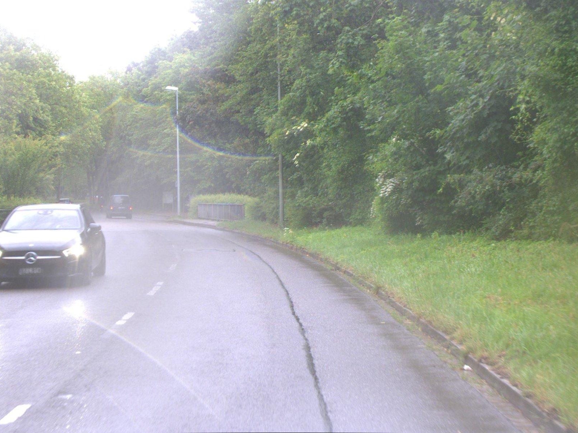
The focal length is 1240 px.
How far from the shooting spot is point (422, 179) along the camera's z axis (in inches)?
1168

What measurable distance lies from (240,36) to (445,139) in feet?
72.0

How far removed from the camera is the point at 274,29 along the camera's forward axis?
46567 mm

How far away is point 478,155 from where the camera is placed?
29.2 meters

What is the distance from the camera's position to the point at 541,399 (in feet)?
28.4

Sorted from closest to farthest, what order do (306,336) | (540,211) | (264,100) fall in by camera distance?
(306,336), (540,211), (264,100)

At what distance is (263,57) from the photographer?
55606 millimetres

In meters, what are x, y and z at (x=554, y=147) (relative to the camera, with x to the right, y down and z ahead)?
(4.50, -1.17, 21.01)

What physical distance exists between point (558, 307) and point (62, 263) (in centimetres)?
1105

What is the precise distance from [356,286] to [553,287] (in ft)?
20.4

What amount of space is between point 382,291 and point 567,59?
5.15 m

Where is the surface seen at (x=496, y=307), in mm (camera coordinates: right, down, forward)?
(2066, 904, 12353)

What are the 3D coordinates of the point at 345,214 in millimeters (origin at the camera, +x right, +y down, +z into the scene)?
(2085, -73, 45991)

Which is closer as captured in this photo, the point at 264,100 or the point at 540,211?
the point at 540,211

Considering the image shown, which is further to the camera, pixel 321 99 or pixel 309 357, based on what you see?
pixel 321 99

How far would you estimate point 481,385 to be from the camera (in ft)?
33.1

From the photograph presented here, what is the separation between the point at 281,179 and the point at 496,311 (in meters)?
39.7

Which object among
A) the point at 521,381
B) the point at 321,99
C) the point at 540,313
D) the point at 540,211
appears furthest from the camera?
the point at 321,99

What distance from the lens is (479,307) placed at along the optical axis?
41.6ft

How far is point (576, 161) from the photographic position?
22766 mm

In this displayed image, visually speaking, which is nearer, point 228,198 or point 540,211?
point 540,211

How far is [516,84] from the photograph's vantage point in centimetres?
2505

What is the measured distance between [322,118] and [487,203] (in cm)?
1519
